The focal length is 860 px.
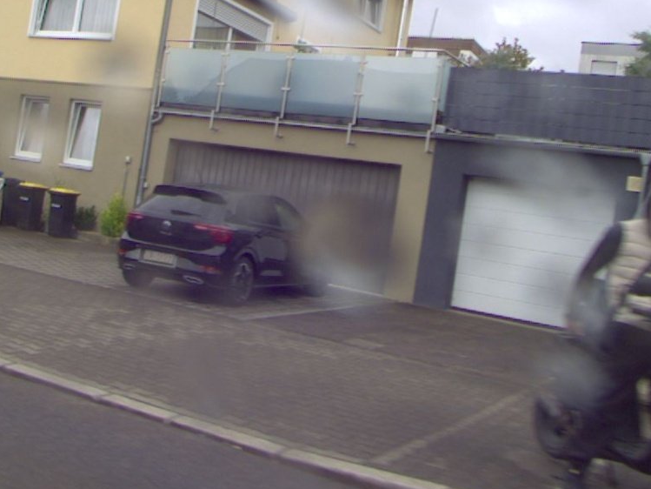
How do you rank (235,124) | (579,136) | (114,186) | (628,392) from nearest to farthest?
(628,392) < (579,136) < (235,124) < (114,186)

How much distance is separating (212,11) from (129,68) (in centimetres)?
234

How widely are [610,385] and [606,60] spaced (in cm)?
4100

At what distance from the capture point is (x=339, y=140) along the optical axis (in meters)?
15.0

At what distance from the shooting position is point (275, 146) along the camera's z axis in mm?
15540

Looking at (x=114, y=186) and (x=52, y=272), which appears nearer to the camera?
(x=52, y=272)

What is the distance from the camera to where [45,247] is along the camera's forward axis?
1490cm

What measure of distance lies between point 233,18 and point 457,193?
7.64 metres

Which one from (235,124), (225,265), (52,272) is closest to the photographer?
(225,265)

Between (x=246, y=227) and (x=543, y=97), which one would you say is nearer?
(x=246, y=227)

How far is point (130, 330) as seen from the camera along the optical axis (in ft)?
27.9

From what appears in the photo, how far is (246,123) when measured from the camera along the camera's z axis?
51.6 feet

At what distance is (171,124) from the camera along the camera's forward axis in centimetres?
1667

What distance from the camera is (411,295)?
1426 cm

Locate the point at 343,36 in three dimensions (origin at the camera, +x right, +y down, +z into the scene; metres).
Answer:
(0.48, -5.53, 23.51)

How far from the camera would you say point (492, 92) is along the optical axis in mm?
13910

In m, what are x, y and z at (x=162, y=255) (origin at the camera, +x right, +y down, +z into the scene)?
(-2.02, 0.13, 10.49)

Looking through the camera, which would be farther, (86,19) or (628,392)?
(86,19)

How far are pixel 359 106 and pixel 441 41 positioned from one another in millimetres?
33703

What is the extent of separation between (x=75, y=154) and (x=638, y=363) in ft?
49.8

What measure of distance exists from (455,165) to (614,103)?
8.32 feet

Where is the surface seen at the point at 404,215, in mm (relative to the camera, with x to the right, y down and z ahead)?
(1298, -470, 14370)

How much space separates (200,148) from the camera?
16.7 metres
